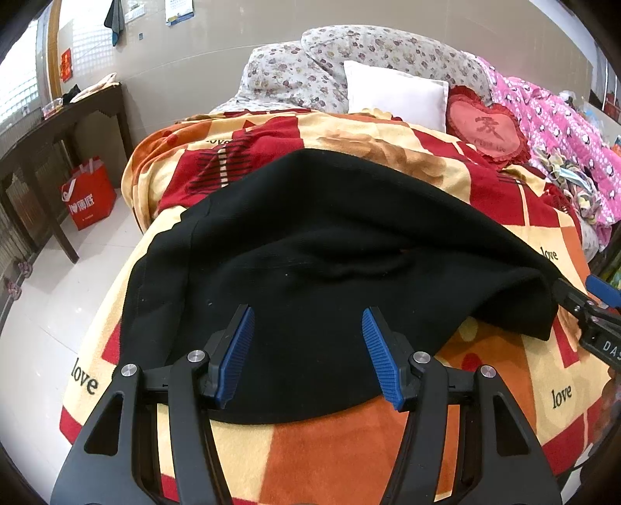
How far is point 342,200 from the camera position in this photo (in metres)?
0.225

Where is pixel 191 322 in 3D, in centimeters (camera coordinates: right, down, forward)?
(-10.1, 5.9, 18.5)

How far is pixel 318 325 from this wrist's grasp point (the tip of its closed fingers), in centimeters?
6.7

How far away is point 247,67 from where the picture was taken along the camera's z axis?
73.0cm

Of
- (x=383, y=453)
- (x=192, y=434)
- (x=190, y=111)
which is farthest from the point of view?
(x=190, y=111)

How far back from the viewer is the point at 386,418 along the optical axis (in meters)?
0.143

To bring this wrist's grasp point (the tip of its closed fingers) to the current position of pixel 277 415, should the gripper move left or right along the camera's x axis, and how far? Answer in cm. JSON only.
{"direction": "left", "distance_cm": 2.1}

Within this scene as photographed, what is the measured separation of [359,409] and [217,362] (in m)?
0.131

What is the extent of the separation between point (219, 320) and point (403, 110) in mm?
807

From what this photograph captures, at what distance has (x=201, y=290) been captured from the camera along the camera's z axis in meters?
0.204

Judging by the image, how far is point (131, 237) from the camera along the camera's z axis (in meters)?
1.002

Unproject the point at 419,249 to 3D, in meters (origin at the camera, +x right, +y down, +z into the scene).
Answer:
(0.115, -0.004, 0.227)

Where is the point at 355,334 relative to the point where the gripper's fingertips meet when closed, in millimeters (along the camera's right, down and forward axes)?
(40, 31, 56)

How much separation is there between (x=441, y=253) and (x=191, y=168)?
0.363m

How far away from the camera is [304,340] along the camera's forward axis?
182 mm

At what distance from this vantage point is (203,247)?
21.5 centimetres

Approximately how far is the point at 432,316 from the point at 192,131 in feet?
1.926

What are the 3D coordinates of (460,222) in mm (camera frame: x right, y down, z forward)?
(143, -30, 189)

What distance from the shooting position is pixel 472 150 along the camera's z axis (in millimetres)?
437

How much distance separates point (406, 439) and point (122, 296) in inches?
11.13

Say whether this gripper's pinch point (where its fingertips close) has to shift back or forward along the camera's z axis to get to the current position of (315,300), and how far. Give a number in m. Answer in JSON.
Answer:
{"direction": "forward", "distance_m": 0.077}

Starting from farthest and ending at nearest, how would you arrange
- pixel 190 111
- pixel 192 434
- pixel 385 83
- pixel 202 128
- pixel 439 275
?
pixel 190 111 → pixel 385 83 → pixel 202 128 → pixel 439 275 → pixel 192 434

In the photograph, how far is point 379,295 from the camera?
21.1 centimetres

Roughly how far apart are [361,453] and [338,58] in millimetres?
1057

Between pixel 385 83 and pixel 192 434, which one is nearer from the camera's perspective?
pixel 192 434

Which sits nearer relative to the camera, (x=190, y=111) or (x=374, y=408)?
(x=374, y=408)

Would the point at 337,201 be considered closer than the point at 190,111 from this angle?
Yes
